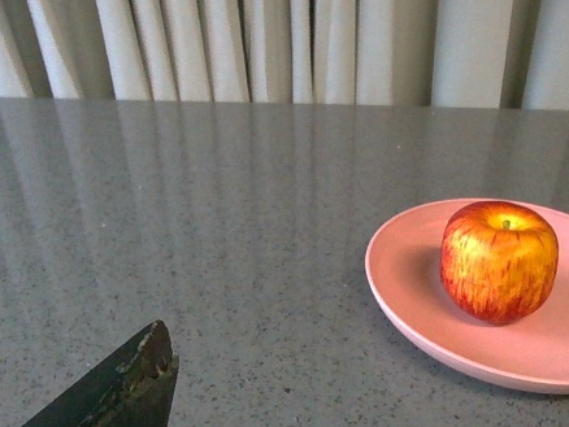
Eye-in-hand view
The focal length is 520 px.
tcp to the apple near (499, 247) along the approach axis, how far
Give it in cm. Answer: 16.7
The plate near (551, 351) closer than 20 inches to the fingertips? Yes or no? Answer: yes
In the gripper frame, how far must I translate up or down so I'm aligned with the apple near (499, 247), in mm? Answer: 90 down
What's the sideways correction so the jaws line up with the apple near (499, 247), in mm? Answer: 85 to the right
